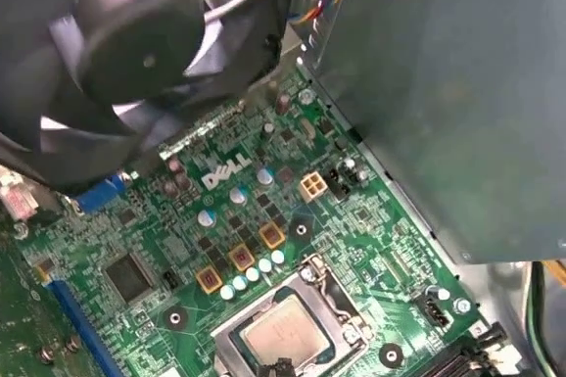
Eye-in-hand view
Across, is the cpu bigger than 1 cm?
Answer:
yes
Depth reading at the cpu?
Answer:
18 cm
How far away does the green board sit from the point where this was shot?
Answer:
20 cm
Given the socket and the fan, return the one closer to the camera.
Answer:
the fan
